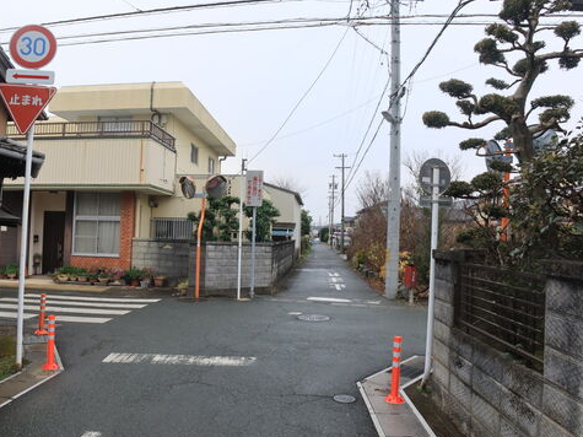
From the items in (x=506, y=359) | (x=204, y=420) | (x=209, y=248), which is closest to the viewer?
(x=506, y=359)

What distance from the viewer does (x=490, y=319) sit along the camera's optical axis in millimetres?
4398

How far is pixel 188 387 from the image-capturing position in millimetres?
5646

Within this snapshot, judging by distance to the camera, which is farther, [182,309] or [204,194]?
[204,194]

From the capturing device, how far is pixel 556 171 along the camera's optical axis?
4.35 meters

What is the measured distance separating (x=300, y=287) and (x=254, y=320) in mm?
6667

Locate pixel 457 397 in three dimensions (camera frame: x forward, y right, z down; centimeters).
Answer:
(481, 179, 195)

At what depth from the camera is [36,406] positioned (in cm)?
473

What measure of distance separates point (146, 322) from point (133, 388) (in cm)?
420

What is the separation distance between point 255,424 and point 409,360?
3.75 metres

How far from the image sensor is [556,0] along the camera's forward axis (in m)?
6.95

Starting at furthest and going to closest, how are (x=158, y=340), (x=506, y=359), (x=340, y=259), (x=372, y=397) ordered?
(x=340, y=259)
(x=158, y=340)
(x=372, y=397)
(x=506, y=359)

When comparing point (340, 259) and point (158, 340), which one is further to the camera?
point (340, 259)

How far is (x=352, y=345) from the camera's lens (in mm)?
8266

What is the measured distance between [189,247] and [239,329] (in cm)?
570

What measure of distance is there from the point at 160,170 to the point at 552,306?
14.8 m

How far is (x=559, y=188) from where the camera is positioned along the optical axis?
449cm

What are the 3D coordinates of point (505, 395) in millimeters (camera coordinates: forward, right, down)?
(3816, 1823, 1525)

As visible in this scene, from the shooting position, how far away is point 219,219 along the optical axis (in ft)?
50.0

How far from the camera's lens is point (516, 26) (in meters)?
6.90

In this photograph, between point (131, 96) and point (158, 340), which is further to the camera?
point (131, 96)

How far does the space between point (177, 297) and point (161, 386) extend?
25.3 ft

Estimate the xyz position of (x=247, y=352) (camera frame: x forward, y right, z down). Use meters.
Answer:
(7.42, -0.80, 2.36)
